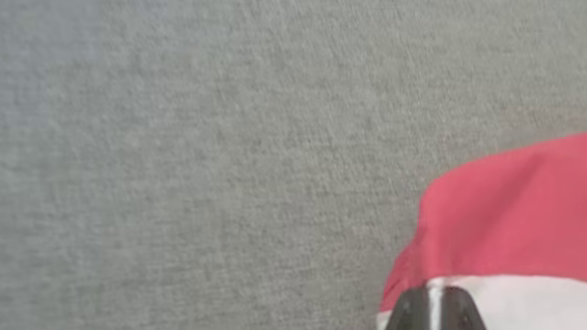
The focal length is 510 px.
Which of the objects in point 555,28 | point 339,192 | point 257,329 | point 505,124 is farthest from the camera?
point 555,28

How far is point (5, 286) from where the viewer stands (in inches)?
5.08

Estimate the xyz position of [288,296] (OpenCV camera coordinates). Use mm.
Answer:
(-2, 34, 135)

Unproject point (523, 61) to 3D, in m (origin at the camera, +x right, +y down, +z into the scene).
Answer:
(0.092, -0.044, 0.200)

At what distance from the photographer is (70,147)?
0.491 ft

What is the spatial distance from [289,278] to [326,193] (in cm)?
2.9

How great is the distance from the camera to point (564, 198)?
124 mm

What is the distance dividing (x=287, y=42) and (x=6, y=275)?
10.4 cm

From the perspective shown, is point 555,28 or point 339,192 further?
point 555,28

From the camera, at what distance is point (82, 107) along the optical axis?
157 millimetres

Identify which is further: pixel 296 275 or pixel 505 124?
pixel 505 124

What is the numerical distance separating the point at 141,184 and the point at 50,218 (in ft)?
0.072

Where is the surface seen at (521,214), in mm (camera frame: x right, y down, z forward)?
(58, 11, 122)

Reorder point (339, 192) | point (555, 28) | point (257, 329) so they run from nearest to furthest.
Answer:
point (257, 329) → point (339, 192) → point (555, 28)

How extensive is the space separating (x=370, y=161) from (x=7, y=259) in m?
0.095

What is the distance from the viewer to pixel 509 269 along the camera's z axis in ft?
0.381

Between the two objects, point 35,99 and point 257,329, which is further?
point 35,99

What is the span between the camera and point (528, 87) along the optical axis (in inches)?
7.57

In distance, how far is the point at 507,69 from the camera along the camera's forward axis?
196mm

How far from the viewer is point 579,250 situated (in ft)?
0.386

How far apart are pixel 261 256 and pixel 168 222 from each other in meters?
0.025

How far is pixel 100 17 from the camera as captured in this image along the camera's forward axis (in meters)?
0.175

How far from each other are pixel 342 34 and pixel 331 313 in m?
0.101
